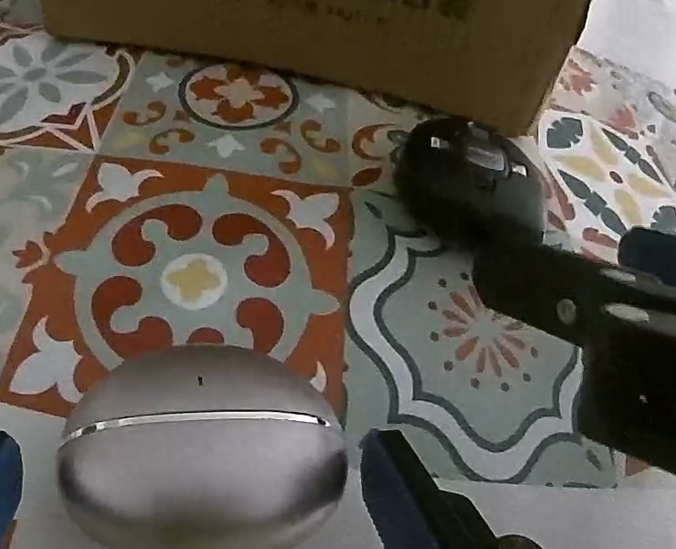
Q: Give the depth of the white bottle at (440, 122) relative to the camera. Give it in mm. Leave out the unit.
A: Not visible
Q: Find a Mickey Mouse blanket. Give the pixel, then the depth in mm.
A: No Mickey Mouse blanket in view
